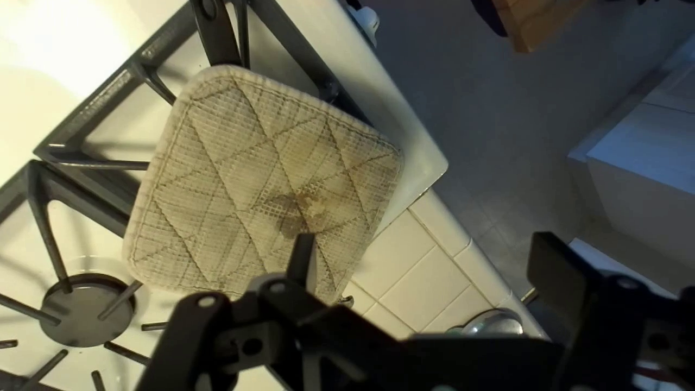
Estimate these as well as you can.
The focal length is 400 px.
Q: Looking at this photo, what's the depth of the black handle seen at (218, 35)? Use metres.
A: 0.27 m
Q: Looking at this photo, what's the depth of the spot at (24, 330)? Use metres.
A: 0.41 m
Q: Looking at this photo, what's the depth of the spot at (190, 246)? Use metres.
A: 0.31 m
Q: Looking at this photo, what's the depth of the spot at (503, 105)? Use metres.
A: 1.63 m
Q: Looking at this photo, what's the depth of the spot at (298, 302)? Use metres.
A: 0.11 m
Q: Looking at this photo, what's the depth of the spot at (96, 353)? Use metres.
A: 0.45 m
